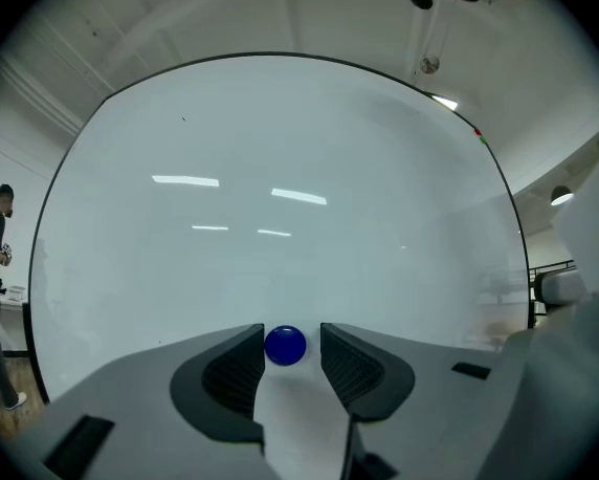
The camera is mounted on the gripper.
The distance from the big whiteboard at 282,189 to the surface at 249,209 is 32 millimetres.
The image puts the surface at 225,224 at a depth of 117 millimetres.
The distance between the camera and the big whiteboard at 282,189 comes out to 129 millimetres.
